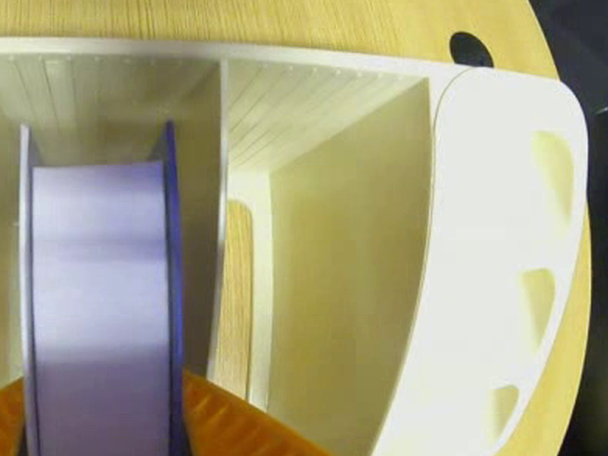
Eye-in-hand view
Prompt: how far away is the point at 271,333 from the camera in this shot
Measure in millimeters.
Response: approx. 323 mm

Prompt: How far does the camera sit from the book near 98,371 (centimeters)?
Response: approx. 11.5 cm

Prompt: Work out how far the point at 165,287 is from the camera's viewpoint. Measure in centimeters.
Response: approx. 12.7 cm

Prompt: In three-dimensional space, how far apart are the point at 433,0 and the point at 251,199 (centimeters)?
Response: approx. 27.8 cm

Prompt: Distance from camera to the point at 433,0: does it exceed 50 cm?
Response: no

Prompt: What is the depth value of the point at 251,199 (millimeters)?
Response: approx. 315 mm

